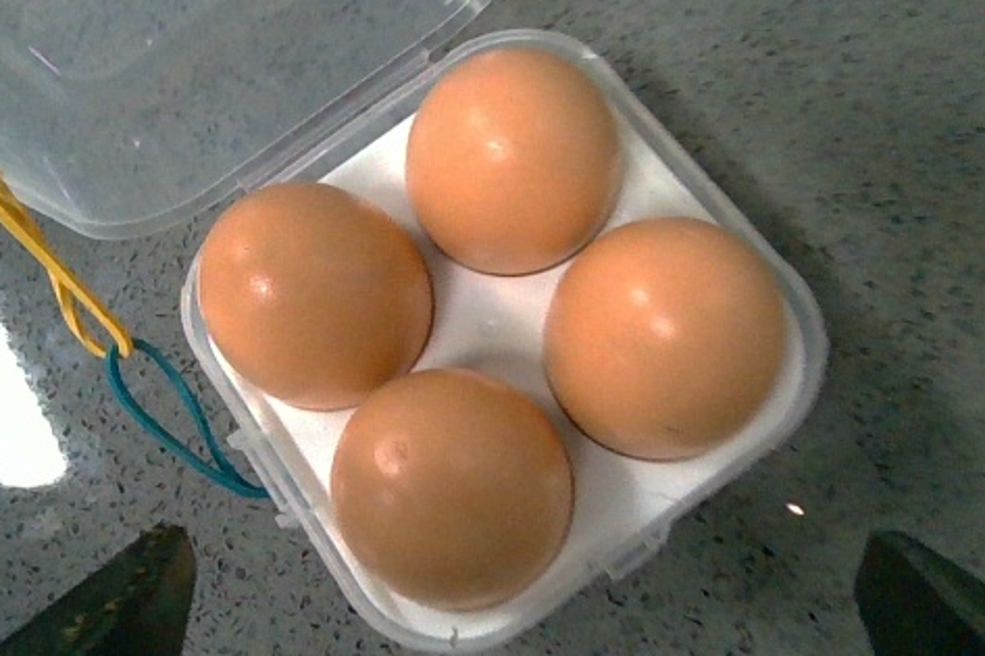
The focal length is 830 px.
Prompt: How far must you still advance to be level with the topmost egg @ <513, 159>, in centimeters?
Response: I'd say 6.7 cm.

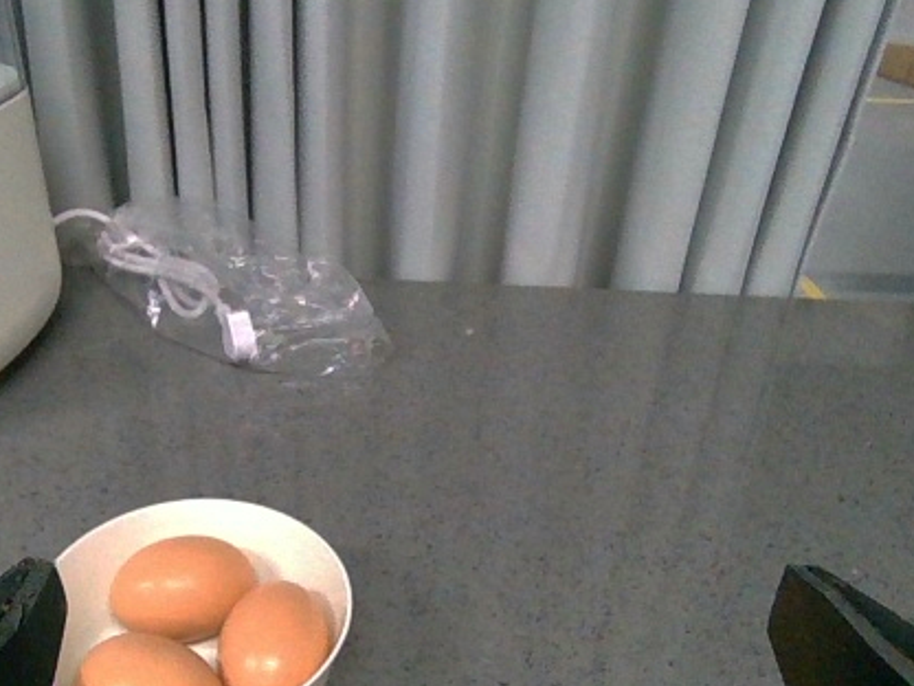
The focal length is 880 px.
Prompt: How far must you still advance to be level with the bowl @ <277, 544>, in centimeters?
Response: I'd say 20.9 cm.

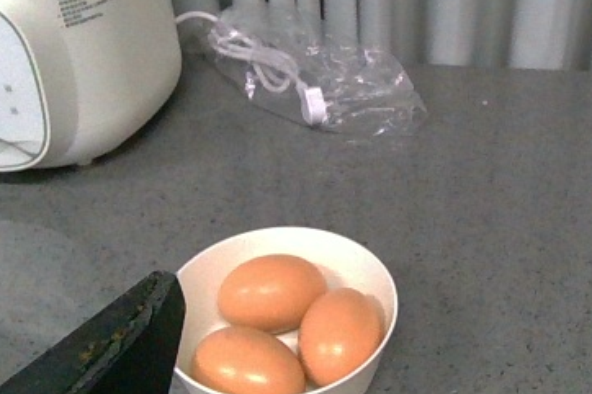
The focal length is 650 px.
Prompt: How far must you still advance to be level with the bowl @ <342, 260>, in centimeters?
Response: I'd say 20.9 cm.

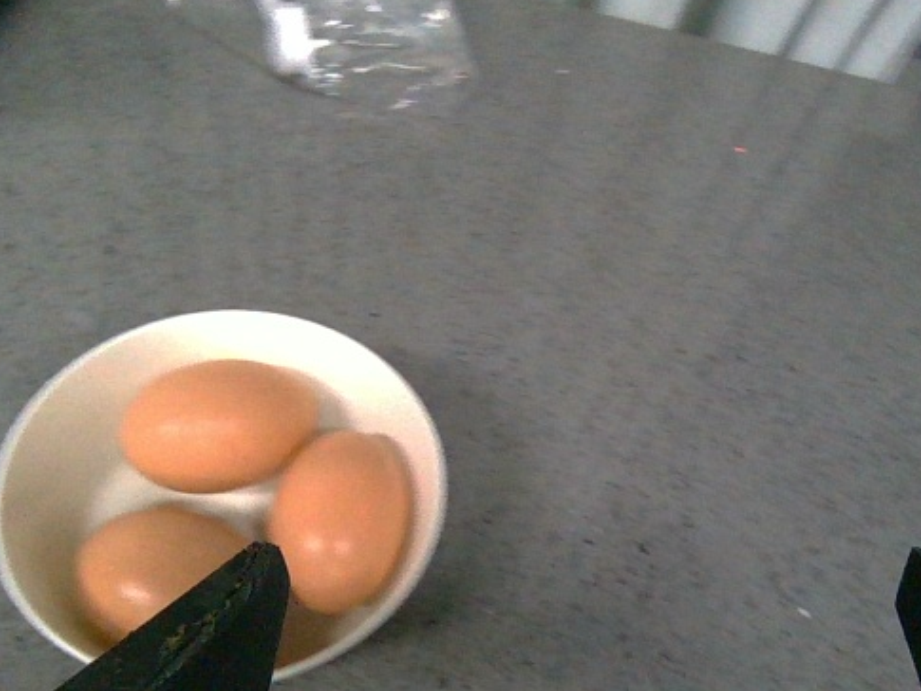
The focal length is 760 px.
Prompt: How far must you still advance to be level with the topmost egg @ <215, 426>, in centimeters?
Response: I'd say 11.4 cm.

